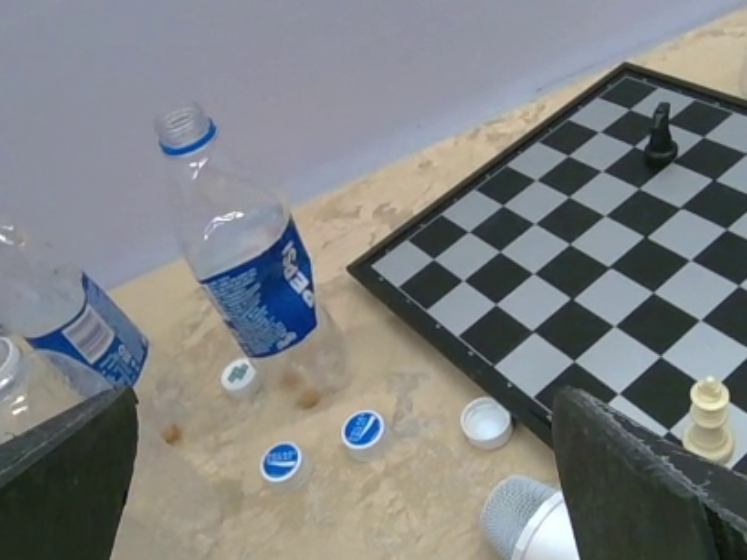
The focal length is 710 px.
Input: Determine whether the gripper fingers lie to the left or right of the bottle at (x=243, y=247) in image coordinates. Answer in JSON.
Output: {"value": "right"}
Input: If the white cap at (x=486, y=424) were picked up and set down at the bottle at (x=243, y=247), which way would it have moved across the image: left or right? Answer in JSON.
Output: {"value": "left"}
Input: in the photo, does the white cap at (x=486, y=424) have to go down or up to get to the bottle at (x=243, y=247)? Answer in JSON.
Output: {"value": "up"}
